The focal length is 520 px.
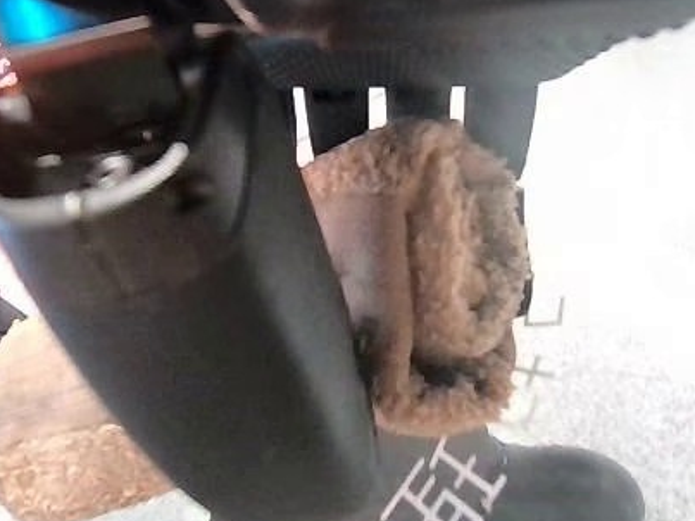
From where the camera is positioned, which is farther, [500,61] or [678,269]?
[678,269]

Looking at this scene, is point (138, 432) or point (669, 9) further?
point (138, 432)

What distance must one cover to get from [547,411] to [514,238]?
452mm

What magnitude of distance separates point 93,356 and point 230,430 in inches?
0.82

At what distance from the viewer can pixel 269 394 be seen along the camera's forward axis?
7.1cm

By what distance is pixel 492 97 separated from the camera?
0.314 ft

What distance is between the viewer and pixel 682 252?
52.2cm

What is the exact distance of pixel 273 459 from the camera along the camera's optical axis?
0.08 metres

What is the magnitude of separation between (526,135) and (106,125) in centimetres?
8.3

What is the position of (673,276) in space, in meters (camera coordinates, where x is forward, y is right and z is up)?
(0.507, 0.322, -0.016)

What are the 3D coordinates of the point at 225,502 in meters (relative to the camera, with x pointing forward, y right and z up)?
(0.082, -0.019, -0.036)

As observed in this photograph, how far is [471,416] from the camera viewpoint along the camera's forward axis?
85 millimetres

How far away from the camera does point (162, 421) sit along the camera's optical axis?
0.229 ft

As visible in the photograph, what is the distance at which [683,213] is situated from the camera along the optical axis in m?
0.56

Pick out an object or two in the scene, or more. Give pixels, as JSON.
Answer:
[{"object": "cloth", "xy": [438, 269]}]

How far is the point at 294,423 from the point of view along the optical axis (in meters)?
0.07
